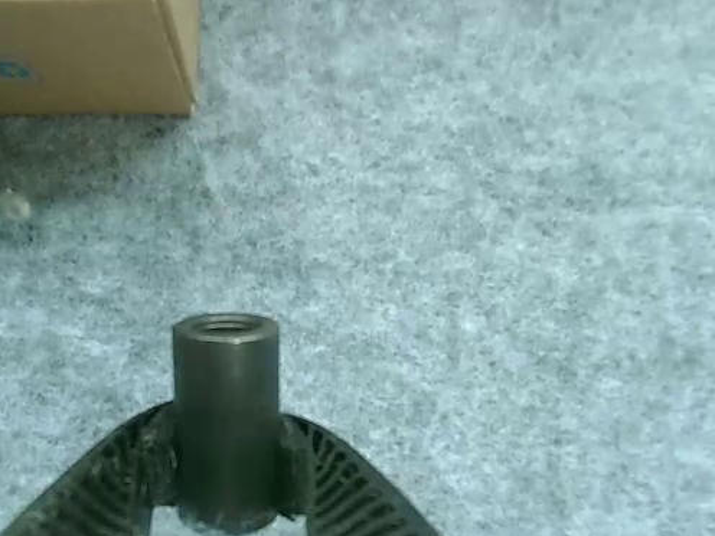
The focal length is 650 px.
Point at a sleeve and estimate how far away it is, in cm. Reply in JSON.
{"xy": [227, 386], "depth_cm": 11.1}
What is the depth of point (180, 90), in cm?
15.9
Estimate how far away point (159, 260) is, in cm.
16.6
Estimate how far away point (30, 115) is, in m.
0.174
